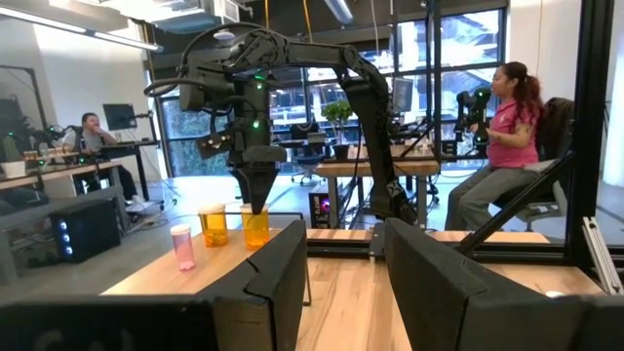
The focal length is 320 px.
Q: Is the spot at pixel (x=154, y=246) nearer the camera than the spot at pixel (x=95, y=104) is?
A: yes
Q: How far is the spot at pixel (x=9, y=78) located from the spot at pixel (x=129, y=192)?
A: roughly 5.4 feet
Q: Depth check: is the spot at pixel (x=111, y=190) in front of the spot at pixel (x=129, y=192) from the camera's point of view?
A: yes
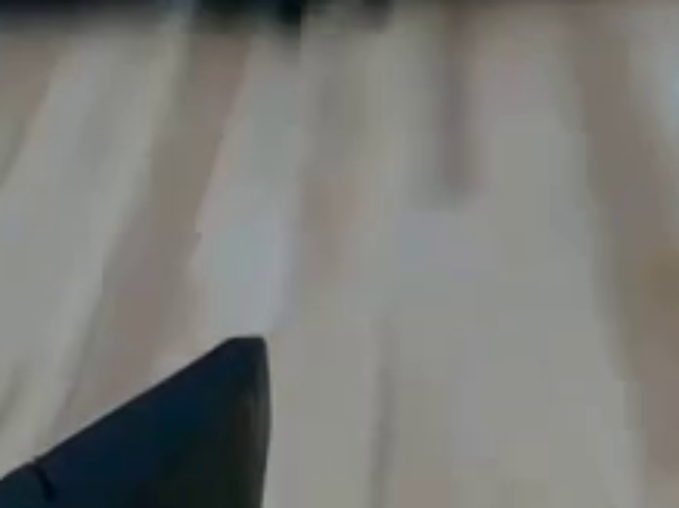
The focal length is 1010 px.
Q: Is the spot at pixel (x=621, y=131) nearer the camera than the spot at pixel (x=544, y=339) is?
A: no
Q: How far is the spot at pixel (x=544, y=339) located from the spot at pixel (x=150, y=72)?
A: roughly 1.0 feet
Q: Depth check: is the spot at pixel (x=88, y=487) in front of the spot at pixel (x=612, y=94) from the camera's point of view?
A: yes
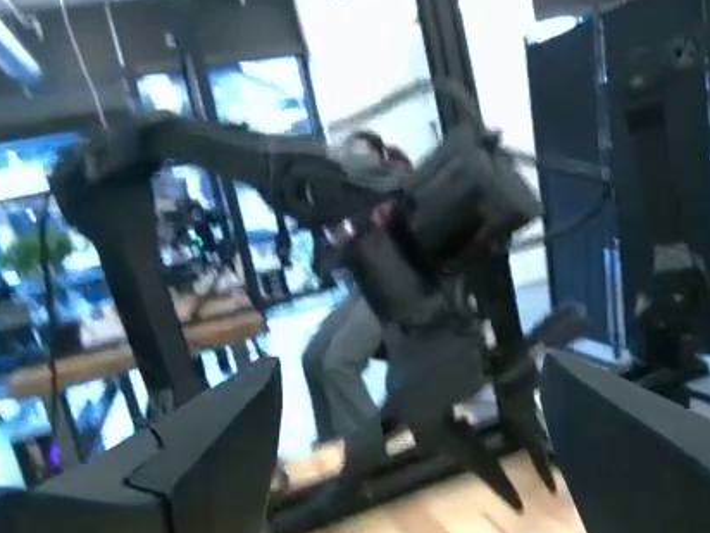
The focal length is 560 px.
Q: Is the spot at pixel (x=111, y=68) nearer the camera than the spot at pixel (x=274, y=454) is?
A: no
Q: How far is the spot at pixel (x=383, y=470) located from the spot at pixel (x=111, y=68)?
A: roughly 13.0 feet
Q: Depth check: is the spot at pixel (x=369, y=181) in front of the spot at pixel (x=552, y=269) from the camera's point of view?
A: yes
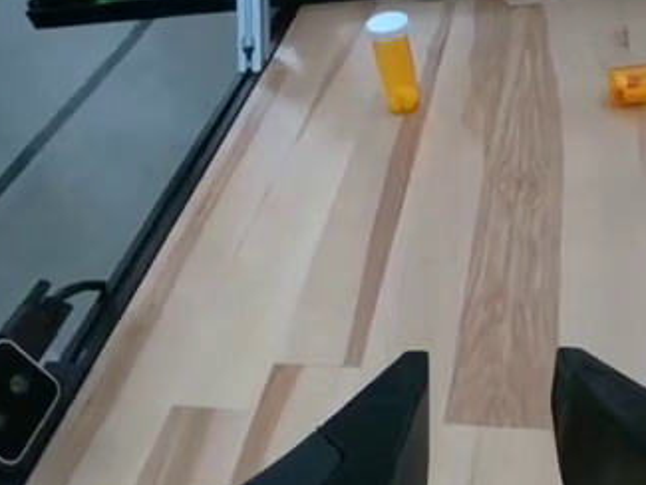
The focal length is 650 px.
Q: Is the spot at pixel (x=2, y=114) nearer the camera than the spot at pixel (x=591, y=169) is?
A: no
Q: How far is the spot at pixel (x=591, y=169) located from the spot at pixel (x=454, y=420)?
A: roughly 0.6 feet
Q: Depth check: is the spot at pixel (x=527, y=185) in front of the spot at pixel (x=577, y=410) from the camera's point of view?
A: no
